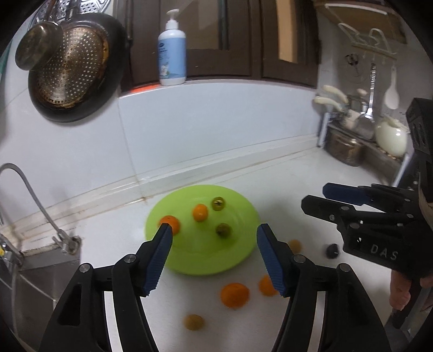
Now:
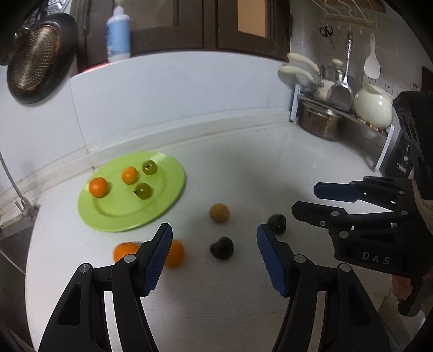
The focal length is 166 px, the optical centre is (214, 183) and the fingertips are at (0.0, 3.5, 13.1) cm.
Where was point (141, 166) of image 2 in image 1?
[209, 202]
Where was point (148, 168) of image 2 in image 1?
[219, 205]
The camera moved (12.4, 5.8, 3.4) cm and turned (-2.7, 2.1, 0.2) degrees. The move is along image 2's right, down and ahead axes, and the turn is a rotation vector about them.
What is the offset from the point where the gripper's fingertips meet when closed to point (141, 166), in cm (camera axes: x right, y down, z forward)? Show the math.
Same point in image 1: (209, 202)
Lens distortion: too large to triangulate
Depth: about 33.2 cm
Right of the camera: about -15.8 cm
Down from the camera: about -3.7 cm
Offset = (right, down, depth) - fingertips = (-15.8, -3.7, 33.2) - (0.0, 3.5, 13.1) = (-15.8, -7.2, 20.1) cm
Would the fingertips close on that exact spot? no
